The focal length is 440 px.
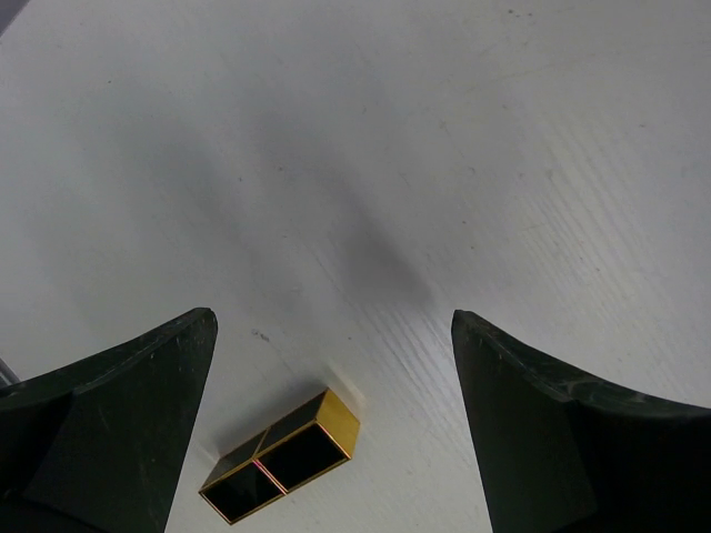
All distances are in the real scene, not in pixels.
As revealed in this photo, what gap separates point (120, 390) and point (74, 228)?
0.134 meters

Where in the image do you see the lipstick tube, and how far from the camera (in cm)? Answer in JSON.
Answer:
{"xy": [281, 456], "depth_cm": 18.1}

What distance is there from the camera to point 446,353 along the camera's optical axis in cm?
17.6

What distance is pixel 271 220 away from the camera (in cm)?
17.3

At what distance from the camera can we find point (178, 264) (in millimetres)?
188

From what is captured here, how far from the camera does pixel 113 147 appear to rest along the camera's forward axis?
0.177 metres

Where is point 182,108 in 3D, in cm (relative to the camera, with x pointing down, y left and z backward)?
(-6.2, 6.3, -16.7)

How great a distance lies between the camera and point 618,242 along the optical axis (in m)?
0.150

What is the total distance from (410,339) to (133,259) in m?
0.125

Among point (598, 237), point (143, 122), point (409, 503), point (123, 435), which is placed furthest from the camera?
point (409, 503)

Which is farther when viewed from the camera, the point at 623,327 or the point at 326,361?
the point at 326,361

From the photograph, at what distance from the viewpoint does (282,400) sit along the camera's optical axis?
19.8 cm

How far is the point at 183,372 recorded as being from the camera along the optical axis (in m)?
0.124

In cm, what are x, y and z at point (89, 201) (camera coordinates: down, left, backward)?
(-3.0, 11.1, -18.7)

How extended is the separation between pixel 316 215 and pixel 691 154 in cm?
12.7

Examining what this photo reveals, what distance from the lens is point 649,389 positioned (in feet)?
0.538

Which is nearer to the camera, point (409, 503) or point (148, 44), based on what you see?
point (148, 44)

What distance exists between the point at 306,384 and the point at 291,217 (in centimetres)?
7.5
